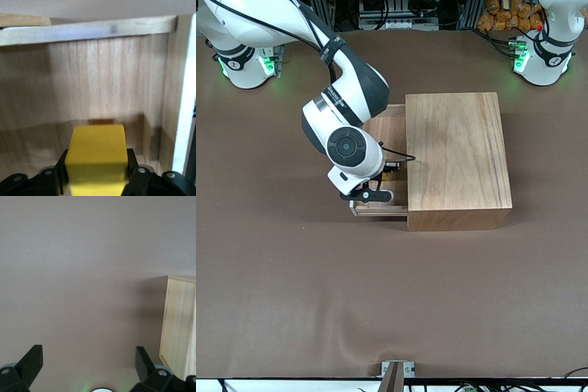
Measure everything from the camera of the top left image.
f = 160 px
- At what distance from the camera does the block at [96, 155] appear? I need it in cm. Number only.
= 12.8
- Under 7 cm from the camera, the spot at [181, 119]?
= No.
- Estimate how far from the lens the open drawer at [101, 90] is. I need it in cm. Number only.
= 15.3
